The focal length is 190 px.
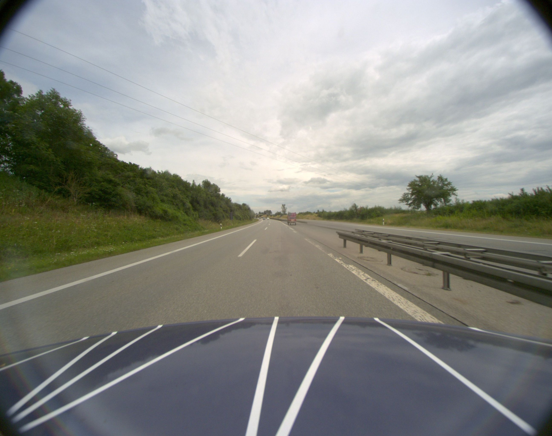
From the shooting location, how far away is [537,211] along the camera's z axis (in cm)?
1668

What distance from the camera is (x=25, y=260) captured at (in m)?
8.94

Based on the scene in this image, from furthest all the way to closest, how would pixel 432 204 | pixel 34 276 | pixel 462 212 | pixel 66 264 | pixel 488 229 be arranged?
pixel 432 204 > pixel 462 212 > pixel 488 229 > pixel 66 264 > pixel 34 276

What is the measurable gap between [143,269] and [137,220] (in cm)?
1459

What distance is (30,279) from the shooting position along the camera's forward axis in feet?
19.9

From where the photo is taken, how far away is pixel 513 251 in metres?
8.74

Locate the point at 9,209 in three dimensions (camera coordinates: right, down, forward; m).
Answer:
(-15.42, -0.60, 11.15)

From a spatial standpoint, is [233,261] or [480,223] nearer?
[233,261]

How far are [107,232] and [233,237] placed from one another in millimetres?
9338

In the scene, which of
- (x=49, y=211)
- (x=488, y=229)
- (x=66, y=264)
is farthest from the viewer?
(x=488, y=229)

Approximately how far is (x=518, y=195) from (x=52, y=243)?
119 feet

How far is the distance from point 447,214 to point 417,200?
654cm

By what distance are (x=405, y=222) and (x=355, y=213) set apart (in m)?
20.0

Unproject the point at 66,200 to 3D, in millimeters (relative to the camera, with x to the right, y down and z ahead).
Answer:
(-16581, -1535, 15233)

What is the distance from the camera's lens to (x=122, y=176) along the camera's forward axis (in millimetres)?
21099

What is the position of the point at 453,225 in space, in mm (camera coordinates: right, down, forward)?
(19879, 579, 21777)

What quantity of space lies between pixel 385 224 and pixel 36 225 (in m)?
34.6

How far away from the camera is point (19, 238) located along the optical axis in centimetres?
960

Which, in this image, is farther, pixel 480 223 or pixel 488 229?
pixel 480 223

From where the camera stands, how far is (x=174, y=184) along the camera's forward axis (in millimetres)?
28992

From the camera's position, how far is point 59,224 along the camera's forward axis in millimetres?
11997

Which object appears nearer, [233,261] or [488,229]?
[233,261]

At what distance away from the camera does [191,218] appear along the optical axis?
30105mm
